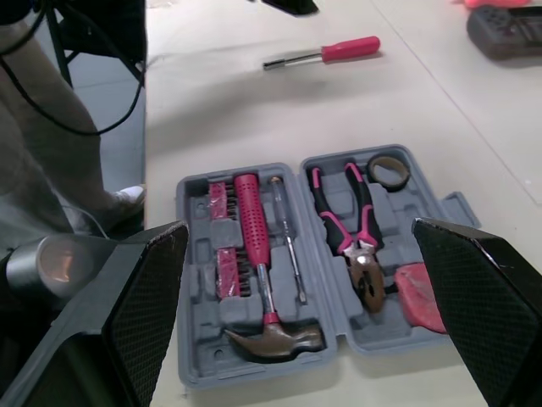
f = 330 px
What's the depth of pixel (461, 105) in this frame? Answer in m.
0.416
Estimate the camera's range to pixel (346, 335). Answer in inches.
10.0
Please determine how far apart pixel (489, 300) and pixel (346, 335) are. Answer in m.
0.203
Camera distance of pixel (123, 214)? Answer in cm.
110.5
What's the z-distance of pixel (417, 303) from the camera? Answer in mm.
261
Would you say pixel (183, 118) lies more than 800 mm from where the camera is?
no
